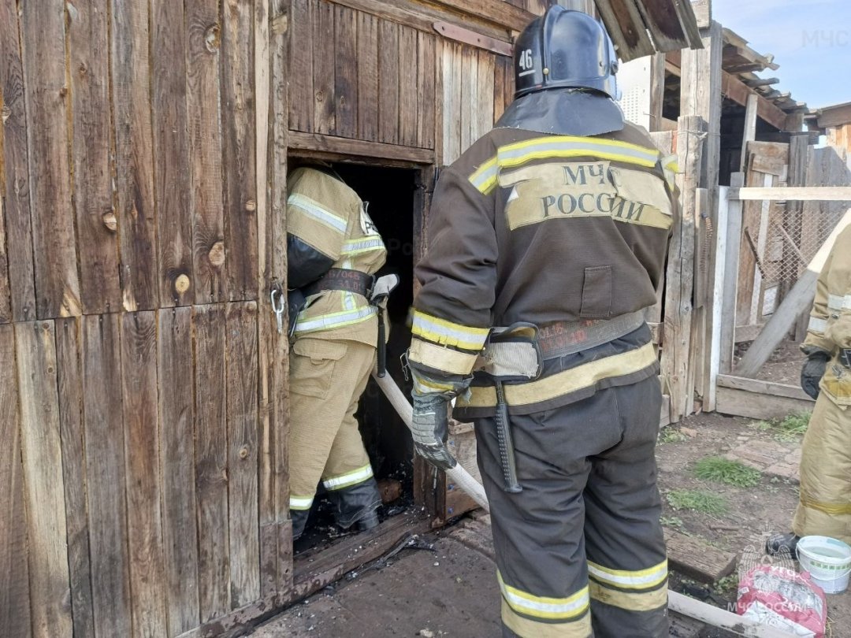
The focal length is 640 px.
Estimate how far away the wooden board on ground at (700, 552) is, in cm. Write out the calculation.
Edge pixels: (664, 537), (735, 568)
Real span ≈ 40.3 cm
Apparent span = √((735 - 664)² + (568 - 537)²) = 77 px
Distance from the camera = focal length × real span / apparent span = 640 × 40.3 / 77 = 335.0 cm
